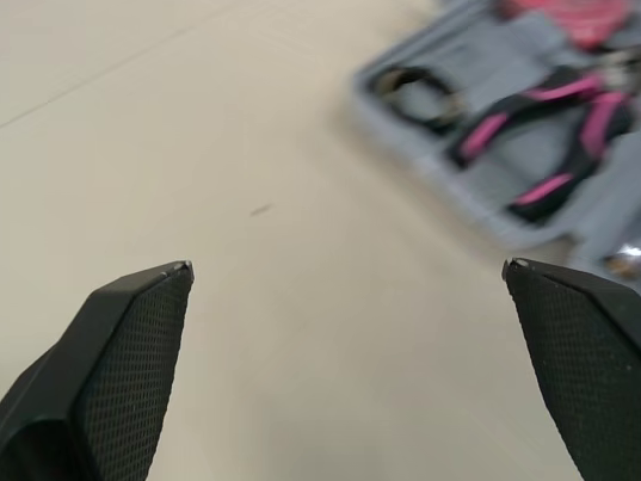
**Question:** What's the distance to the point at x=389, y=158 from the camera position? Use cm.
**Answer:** 22.4cm.

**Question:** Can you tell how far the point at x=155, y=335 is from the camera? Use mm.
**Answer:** 80mm.

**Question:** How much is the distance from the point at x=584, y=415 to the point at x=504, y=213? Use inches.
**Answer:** 5.3in.

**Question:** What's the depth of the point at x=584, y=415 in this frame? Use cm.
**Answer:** 7.4cm.

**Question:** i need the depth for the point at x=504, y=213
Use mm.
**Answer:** 198mm.

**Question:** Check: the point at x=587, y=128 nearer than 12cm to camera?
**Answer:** No.

